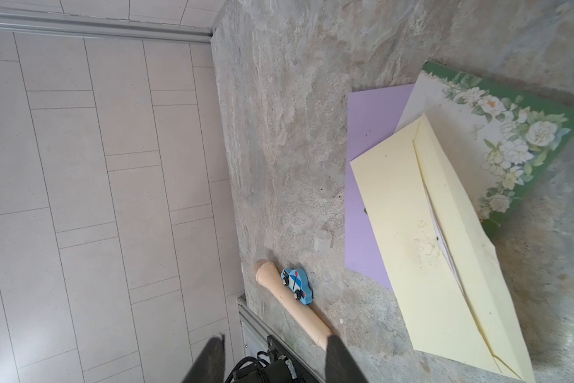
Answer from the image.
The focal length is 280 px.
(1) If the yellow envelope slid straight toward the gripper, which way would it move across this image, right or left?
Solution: left
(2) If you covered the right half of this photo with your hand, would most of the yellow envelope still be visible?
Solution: no
